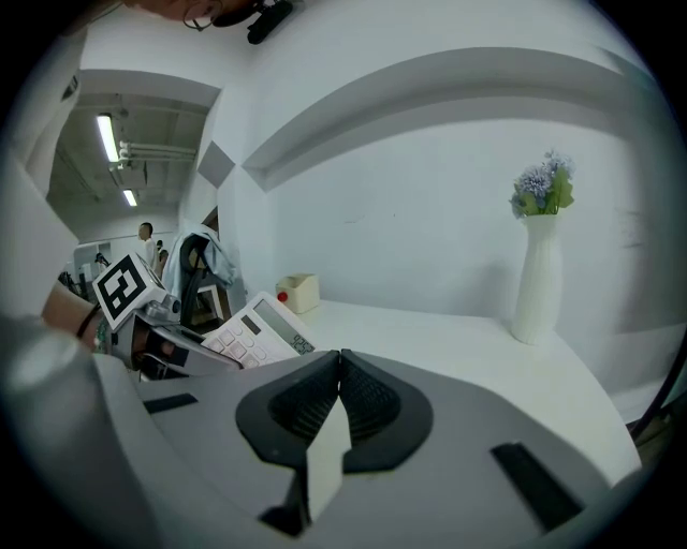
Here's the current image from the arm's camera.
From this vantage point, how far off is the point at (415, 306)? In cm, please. approximately 51.6 cm
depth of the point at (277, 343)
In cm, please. approximately 16.5 cm
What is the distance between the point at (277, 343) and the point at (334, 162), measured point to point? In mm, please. approximately 694 mm
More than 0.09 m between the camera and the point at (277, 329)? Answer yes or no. yes
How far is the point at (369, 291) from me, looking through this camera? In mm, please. approximately 608 mm
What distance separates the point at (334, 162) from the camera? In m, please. approximately 0.603 m
